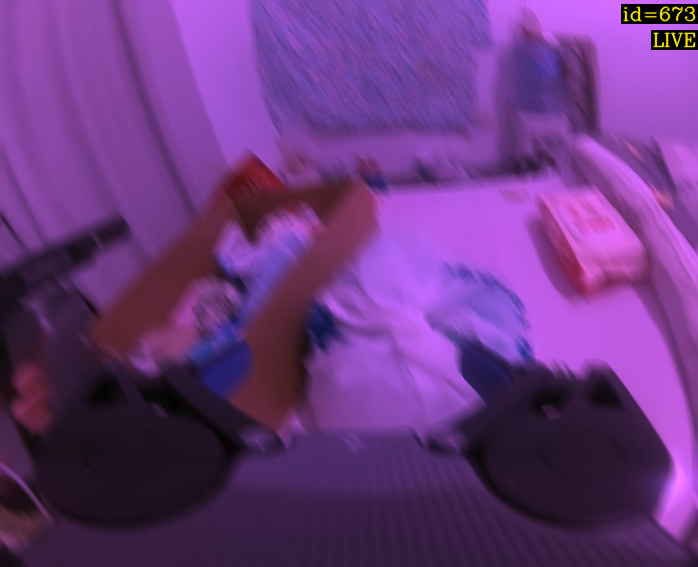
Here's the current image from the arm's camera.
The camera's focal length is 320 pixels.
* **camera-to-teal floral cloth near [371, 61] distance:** 150 centimeters.
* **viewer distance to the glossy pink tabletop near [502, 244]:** 45 centimeters.
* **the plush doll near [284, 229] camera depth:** 51 centimeters.
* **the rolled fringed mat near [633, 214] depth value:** 30 centimeters.
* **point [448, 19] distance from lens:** 125 centimeters.
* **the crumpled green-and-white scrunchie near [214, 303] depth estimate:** 42 centimeters.
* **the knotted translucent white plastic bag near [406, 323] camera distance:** 26 centimeters.
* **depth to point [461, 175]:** 161 centimeters.
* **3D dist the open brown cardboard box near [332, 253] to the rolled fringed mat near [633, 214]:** 39 centimeters.
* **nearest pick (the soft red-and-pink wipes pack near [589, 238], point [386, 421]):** Point [386, 421].
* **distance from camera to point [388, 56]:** 146 centimeters.
